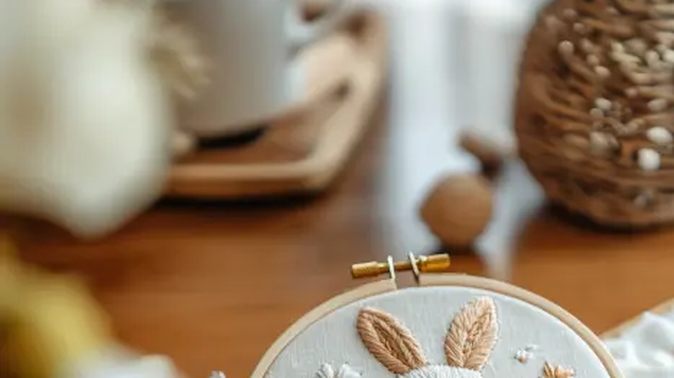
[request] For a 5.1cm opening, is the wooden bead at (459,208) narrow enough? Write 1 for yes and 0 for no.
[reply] 1
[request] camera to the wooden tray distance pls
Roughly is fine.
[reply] 98cm
